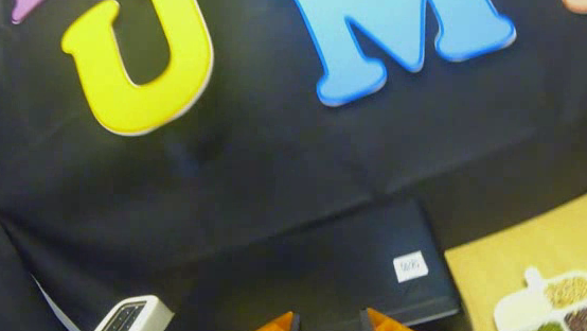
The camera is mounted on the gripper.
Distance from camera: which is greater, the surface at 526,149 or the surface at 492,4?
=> The surface at 526,149
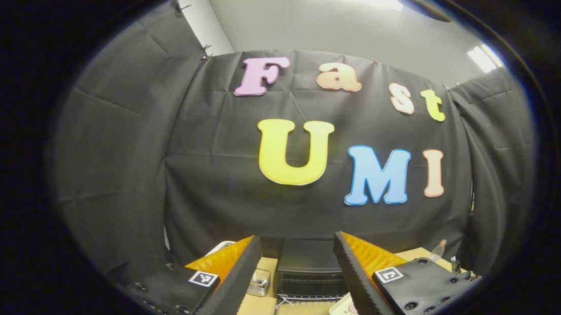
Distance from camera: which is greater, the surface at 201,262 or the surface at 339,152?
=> The surface at 339,152
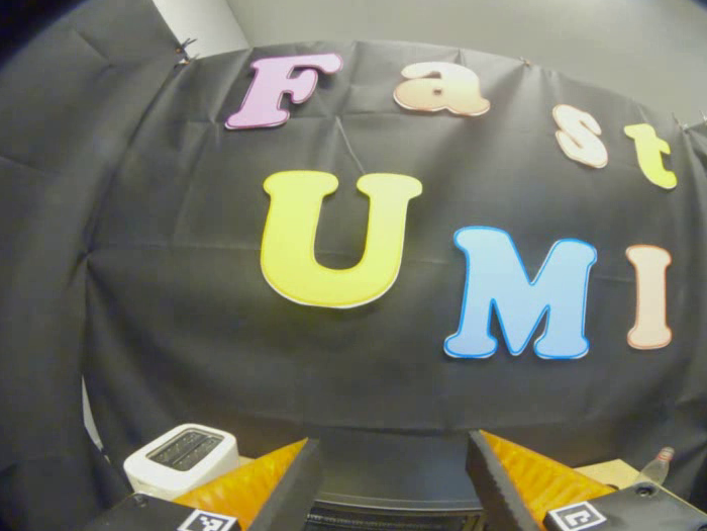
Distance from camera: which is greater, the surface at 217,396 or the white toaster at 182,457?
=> The surface at 217,396
